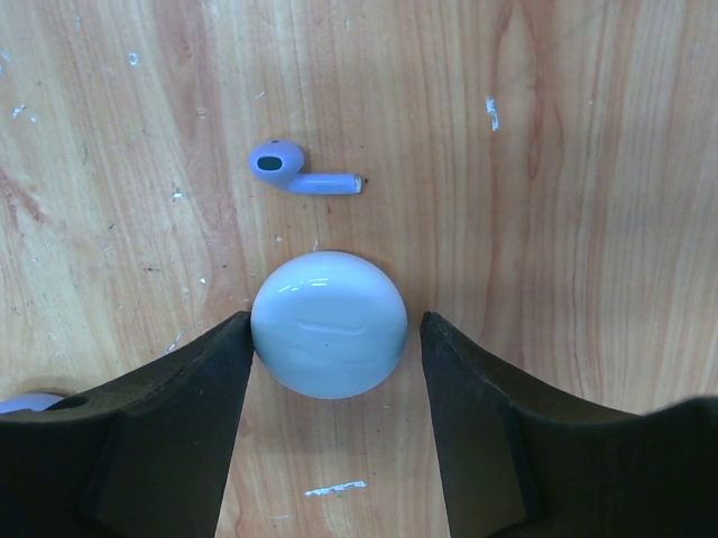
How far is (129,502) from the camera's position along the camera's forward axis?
68 mm

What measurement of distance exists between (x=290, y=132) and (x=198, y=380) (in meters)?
0.07

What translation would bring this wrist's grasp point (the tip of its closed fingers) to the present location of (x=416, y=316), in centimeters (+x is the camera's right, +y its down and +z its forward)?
(2.7, -0.2, 0.2)

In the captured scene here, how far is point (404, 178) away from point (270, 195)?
0.04 m

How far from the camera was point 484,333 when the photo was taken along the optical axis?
6.01 inches

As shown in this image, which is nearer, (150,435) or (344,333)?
(150,435)

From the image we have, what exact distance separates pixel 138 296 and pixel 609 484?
0.482 feet

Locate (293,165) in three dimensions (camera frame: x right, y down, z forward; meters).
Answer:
(-0.017, -0.028, 0.120)

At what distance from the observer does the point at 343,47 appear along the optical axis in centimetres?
12.0

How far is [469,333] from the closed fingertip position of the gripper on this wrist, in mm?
47

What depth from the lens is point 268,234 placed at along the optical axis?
0.14 metres

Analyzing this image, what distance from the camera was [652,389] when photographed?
16.0cm

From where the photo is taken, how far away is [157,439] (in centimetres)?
7.7

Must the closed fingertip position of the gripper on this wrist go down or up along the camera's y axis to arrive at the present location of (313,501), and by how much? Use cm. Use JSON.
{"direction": "down", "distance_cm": 8.2}

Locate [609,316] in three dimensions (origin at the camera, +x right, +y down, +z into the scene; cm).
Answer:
(8.7, 1.7, 14.9)

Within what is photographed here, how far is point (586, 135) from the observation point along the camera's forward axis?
12.7 cm

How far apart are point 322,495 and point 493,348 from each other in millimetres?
98

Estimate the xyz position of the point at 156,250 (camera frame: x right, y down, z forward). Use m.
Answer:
(-0.066, -0.005, 0.144)

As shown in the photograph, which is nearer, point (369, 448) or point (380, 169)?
point (380, 169)

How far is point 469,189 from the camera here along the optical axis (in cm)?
13.4

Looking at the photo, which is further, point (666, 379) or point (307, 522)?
point (307, 522)

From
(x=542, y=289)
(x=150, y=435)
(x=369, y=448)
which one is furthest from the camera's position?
(x=369, y=448)

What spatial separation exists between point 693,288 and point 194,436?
159 millimetres

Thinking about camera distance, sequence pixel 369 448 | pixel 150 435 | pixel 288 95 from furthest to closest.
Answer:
pixel 369 448 → pixel 288 95 → pixel 150 435

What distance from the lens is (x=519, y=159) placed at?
130 mm

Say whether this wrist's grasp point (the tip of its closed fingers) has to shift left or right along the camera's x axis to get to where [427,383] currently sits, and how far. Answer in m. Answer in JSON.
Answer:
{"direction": "right", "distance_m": 0.029}

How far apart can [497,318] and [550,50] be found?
84 mm
